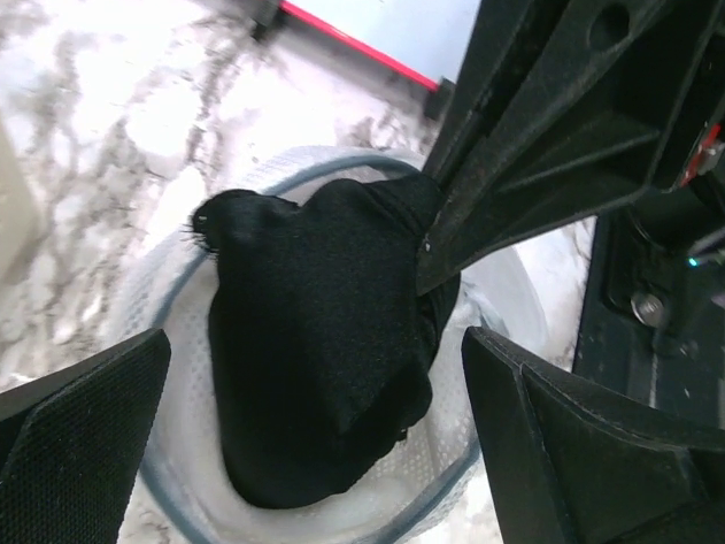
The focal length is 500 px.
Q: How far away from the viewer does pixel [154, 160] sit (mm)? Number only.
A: 321
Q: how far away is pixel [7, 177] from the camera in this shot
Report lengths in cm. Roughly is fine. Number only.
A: 22
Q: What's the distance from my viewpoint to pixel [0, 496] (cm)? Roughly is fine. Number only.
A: 7
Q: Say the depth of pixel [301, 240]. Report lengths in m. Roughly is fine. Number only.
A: 0.13
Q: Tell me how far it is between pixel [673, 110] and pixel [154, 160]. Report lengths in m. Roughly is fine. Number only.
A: 0.29
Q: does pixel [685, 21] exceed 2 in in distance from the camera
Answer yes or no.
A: Yes.
